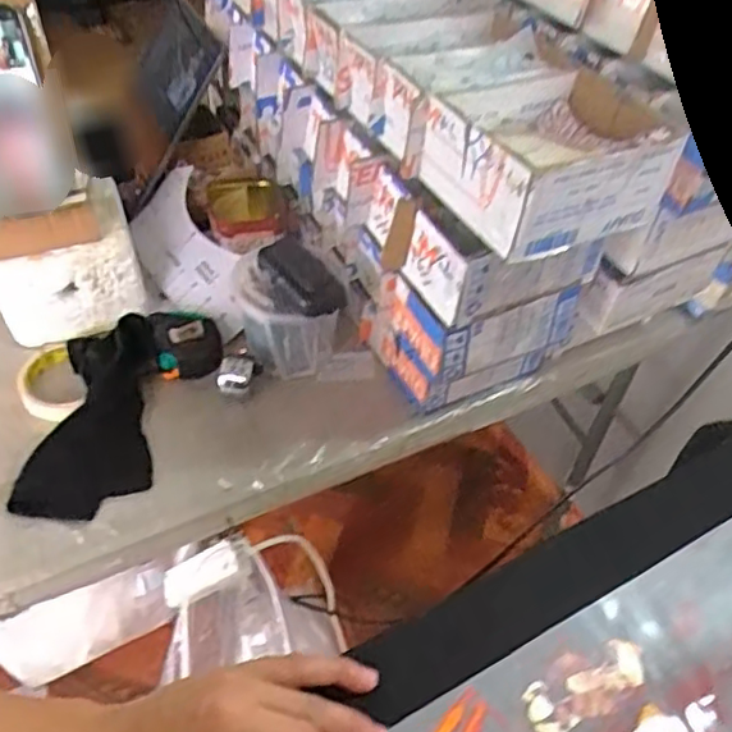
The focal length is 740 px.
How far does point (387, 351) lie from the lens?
787 mm

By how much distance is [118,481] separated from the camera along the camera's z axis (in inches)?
27.57

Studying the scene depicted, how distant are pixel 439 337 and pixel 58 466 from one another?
37.5 centimetres

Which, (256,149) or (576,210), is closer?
(576,210)

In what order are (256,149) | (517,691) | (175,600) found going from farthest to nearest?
(256,149)
(175,600)
(517,691)

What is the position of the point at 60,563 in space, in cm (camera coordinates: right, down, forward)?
(-26.4, 17.1, 64.5)

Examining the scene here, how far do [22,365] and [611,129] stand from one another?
2.034ft

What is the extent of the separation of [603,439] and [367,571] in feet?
2.067

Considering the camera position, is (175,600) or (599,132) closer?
(599,132)

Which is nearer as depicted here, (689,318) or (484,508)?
(689,318)

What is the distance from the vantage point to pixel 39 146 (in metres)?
0.717

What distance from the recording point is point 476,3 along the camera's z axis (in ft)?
2.248

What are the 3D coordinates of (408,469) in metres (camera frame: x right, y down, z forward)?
(0.096, 0.231, 1.666)

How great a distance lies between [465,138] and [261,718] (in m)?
0.406

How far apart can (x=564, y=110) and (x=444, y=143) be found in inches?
5.32

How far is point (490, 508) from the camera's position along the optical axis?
1616 millimetres

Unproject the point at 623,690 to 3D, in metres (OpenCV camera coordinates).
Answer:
(0.160, 0.201, 0.461)

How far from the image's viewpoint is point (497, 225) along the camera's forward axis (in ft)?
1.824

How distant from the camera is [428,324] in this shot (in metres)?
0.682

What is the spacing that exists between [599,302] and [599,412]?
0.453 m

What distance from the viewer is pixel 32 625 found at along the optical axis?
1.134 metres

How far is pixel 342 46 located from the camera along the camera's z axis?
65.4 centimetres

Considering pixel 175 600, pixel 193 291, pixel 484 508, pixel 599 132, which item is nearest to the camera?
pixel 599 132
